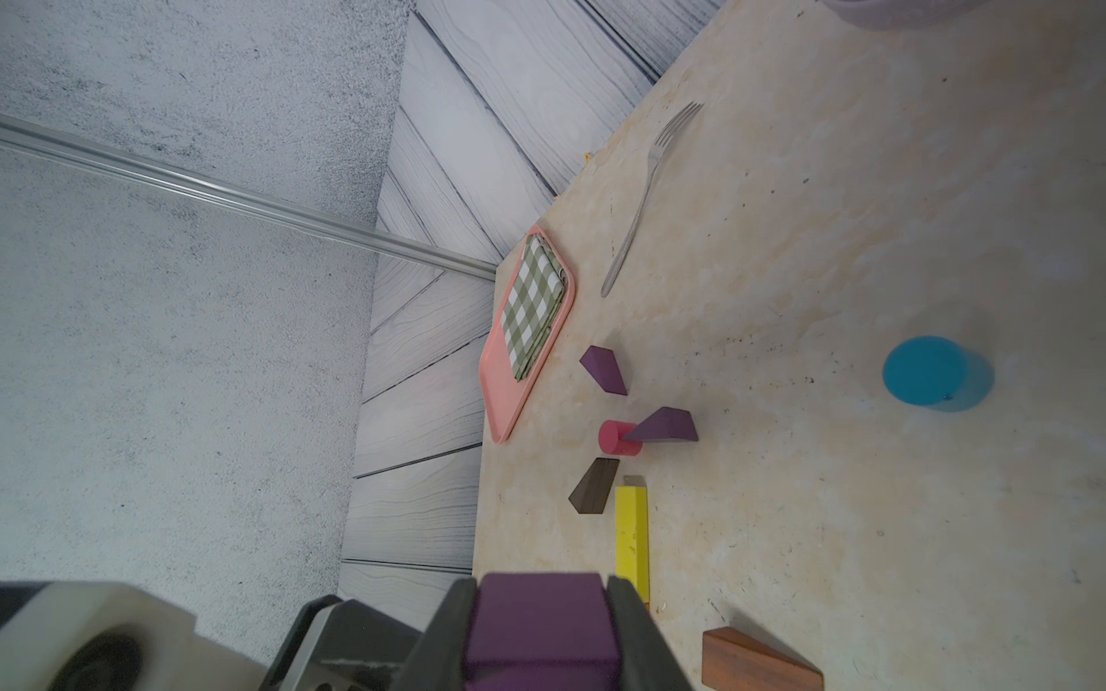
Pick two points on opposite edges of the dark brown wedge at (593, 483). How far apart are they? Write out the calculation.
True size ≈ 5.9 cm
Endpoints: (583, 513), (602, 458)
Apparent size = √((602 − 583)² + (513 − 458)²) = 58 px
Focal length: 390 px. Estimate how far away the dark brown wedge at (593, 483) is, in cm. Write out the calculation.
Distance from the camera = focal length × true size ÷ apparent size = 390 × 5.9 ÷ 58 = 39.7 cm
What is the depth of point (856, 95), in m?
0.238
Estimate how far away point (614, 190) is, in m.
0.467
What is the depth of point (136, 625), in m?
0.095
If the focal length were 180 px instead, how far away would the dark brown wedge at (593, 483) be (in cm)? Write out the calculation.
Distance from the camera = focal length × true size ÷ apparent size = 180 × 5.9 ÷ 58 = 18.3 cm
